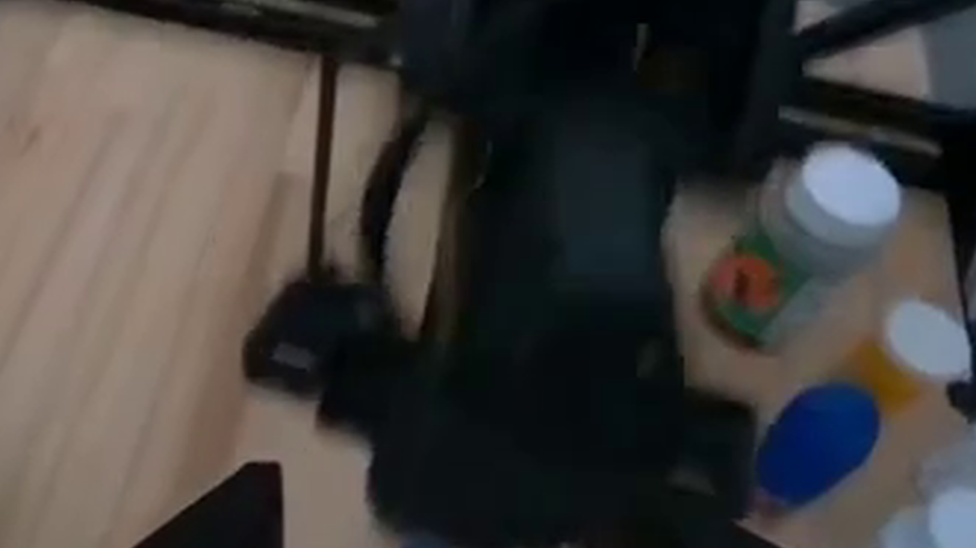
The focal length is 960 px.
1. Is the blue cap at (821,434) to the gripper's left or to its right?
Right
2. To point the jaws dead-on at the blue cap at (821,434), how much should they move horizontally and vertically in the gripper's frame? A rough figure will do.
Right by 0.19 m; down by 0.12 m
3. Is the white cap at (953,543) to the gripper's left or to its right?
Right
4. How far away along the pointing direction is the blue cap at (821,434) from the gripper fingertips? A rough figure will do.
Approximately 0.29 m
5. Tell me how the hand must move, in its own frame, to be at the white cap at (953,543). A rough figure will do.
Right by 0.24 m; down by 0.16 m; forward by 0.26 m
